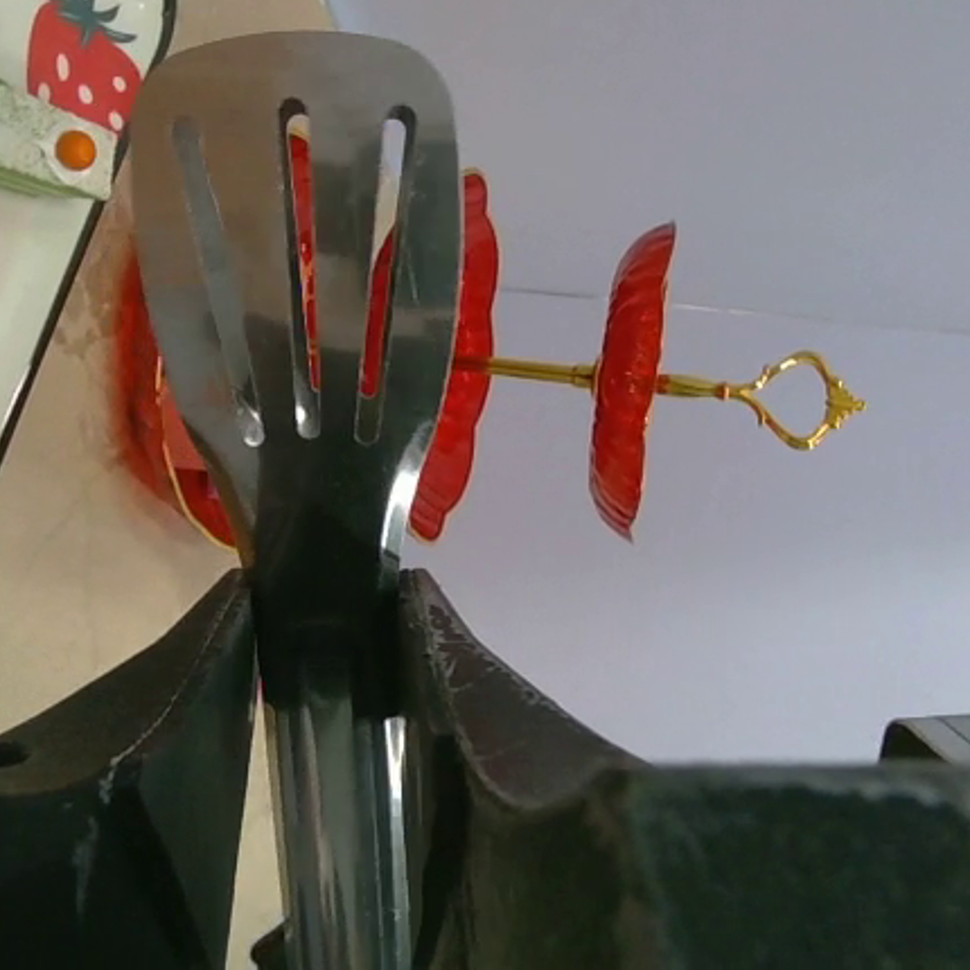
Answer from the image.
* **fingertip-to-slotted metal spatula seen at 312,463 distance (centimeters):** 3
